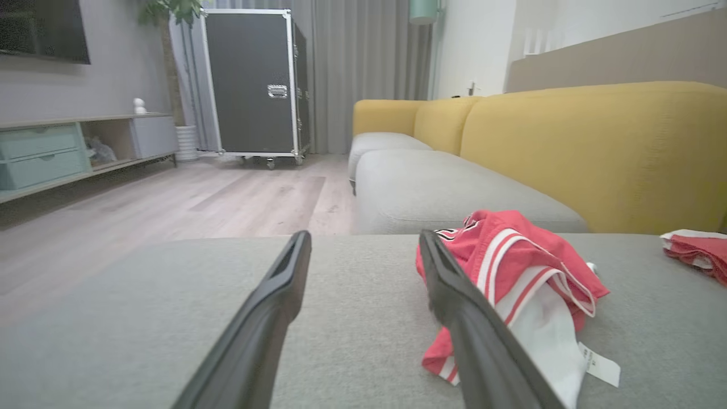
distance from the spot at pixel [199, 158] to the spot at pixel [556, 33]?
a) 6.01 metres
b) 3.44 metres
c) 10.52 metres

b)

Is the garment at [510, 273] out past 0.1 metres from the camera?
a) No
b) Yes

b)

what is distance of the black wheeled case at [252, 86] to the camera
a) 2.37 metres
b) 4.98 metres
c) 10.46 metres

a)

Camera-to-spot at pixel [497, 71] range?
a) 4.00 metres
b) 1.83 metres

b)

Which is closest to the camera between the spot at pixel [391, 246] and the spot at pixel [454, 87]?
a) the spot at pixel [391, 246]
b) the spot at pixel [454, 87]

a)

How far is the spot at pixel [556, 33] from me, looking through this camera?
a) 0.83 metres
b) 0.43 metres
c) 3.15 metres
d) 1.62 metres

d)

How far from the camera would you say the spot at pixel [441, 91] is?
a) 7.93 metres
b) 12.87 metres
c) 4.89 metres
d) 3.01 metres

d)

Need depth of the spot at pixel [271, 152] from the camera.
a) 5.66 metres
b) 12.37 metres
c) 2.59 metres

c)

